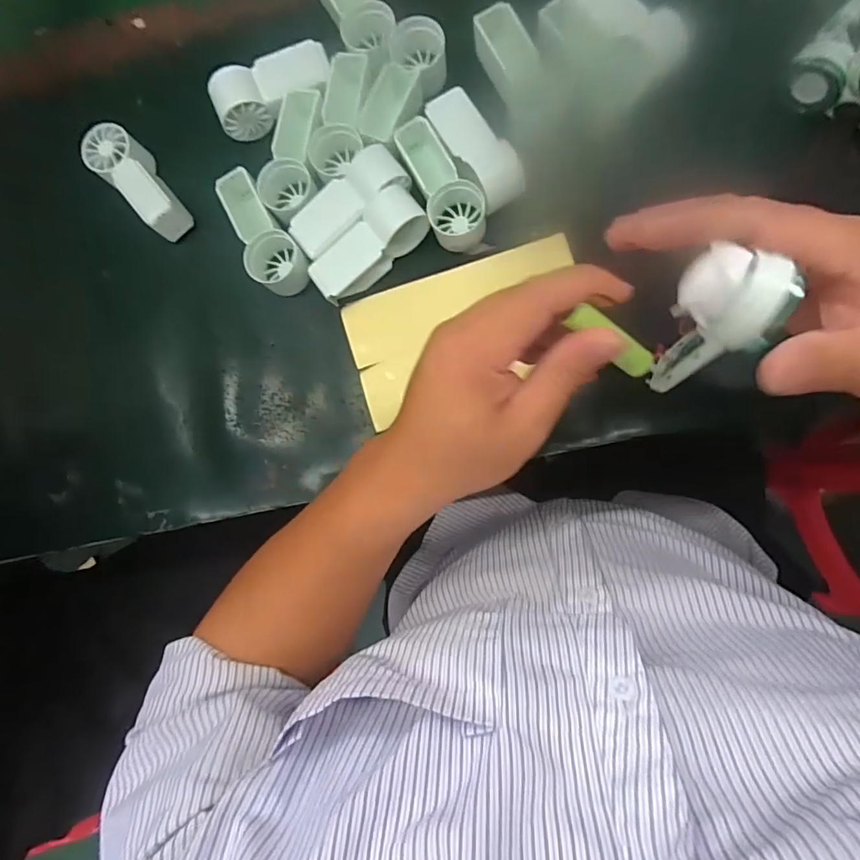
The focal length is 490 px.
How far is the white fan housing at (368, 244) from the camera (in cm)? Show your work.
Edge pixels: (320, 292), (417, 202)
Physical size ≈ 9.7 cm
Size in the image = sqrt((417 - 320)^2 + (292 - 202)^2) = 132 px
Distance from the camera = focal length * physical size / size in the image = 490 * 9.7 / 132 = 36.0 cm
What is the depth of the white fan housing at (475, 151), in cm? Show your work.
Edge pixels: (443, 93), (513, 200)
Physical size ≈ 9.2 cm
Size in the image = sqrt((513 - 443)^2 + (200 - 93)^2) = 128 px
Distance from the camera = focal length * physical size / size in the image = 490 * 9.2 / 128 = 35.2 cm
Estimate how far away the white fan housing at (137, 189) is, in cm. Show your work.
Edge pixels: (87, 130), (191, 230)
Physical size ≈ 11.3 cm
Size in the image = sqrt((191 - 87)^2 + (230 - 130)^2) = 144 px
Distance from the camera = focal length * physical size / size in the image = 490 * 11.3 / 144 = 38.5 cm
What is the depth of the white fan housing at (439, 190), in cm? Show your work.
Edge pixels: (417, 117), (474, 249)
Physical size ≈ 10.7 cm
Size in the image = sqrt((474 - 417)^2 + (249 - 117)^2) = 144 px
Distance from the camera = focal length * physical size / size in the image = 490 * 10.7 / 144 = 36.4 cm
